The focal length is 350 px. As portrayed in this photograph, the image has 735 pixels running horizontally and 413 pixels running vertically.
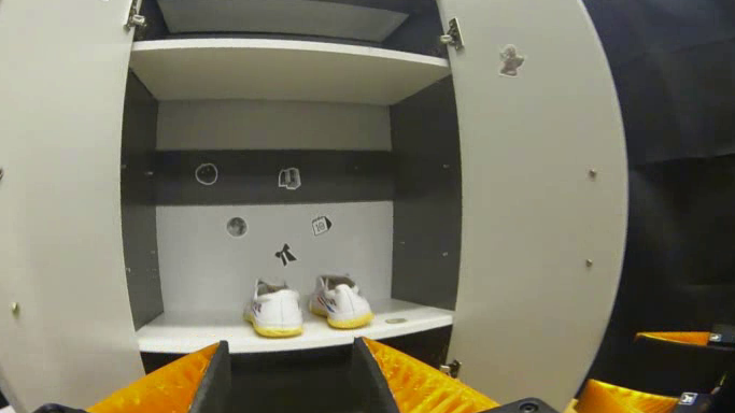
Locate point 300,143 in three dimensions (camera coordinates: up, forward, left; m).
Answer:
(0.142, 0.660, 0.130)

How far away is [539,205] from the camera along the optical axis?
0.355 m

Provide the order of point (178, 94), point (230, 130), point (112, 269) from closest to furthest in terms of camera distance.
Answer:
1. point (112, 269)
2. point (178, 94)
3. point (230, 130)

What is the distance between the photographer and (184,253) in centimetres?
58.8

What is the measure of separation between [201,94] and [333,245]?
0.428 metres

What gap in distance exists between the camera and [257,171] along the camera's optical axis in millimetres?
629

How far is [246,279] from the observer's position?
643mm

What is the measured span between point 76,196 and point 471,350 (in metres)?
0.531

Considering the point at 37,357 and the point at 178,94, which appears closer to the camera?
the point at 37,357

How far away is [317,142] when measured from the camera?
67.5 cm

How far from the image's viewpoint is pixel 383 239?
0.749 meters

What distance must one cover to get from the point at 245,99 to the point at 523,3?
0.520 m

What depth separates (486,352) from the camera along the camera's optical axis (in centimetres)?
42.3

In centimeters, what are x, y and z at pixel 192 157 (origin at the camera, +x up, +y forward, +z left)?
(10.4, 57.3, 32.3)

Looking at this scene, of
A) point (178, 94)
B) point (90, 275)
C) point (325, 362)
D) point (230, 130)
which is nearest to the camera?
point (90, 275)

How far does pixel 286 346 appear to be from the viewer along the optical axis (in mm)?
402

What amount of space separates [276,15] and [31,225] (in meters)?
0.552

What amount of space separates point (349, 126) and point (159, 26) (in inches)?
17.18

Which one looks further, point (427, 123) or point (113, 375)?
point (427, 123)

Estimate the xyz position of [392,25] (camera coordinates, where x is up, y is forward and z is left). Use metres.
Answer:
(0.398, 0.589, -0.066)

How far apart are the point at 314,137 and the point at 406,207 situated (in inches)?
9.48

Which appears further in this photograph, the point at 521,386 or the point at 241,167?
the point at 241,167

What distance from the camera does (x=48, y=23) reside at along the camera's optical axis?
12.7 centimetres
